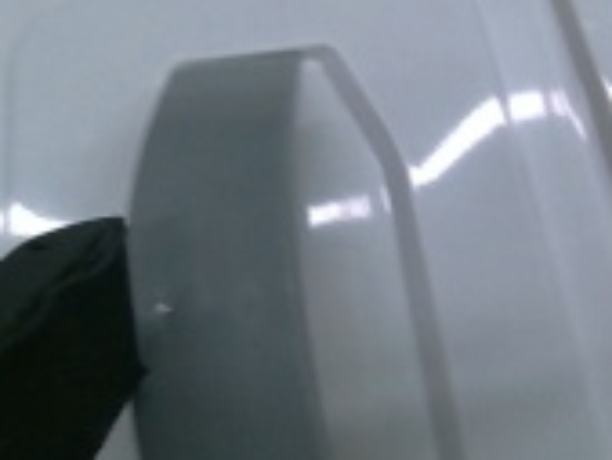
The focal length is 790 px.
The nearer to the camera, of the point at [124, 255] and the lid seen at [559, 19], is the point at [124, 255].
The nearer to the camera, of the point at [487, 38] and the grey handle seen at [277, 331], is the grey handle seen at [277, 331].
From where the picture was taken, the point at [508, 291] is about 14.3cm away.
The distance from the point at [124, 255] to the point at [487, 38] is 10.3cm.
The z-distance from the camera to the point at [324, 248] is 14.7cm.
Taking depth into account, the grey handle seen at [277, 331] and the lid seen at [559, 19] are 10.3cm apart.
